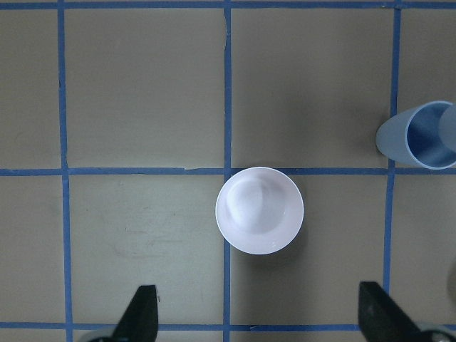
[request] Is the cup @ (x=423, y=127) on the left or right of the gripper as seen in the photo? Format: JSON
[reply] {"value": "right"}
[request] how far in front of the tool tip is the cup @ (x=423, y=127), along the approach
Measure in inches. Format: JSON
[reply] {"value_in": 11.9}
